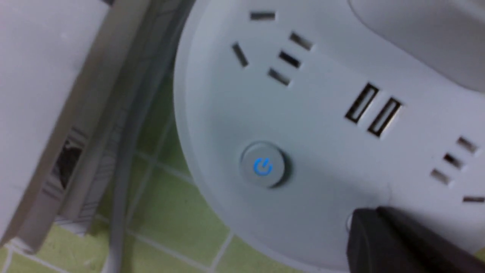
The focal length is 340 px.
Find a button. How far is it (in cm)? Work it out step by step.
Position in the image: (262, 166)
Opposite edges: (241, 157), (284, 171)
Size in the image = √((284 - 241)² + (171 - 157)²) = 45 px
Real size ≈ 1.5 cm
Distance = focal length × real size / size in the image = 340 × 1.5 / 45 = 11.3 cm
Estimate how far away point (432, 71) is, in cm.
10.7
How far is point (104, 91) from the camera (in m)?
0.125
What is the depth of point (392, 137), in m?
0.114
